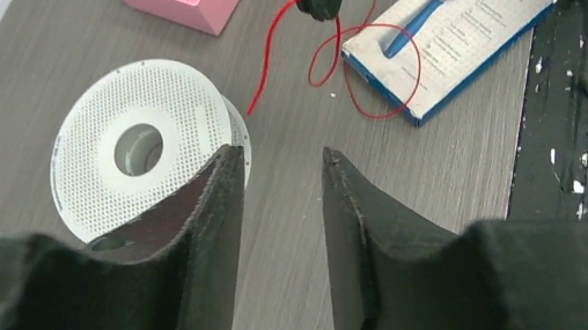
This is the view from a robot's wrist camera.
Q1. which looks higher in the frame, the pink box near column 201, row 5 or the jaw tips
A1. The pink box near column 201, row 5

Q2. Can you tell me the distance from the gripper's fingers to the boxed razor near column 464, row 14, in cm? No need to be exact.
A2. 38 centimeters

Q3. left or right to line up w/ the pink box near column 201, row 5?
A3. Left

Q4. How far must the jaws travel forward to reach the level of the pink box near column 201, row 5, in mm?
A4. 321 millimeters

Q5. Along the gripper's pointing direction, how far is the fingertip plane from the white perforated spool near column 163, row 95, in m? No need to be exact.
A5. 0.22 meters

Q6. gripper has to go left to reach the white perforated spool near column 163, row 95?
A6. Yes

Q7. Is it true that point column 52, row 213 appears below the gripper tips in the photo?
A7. Yes

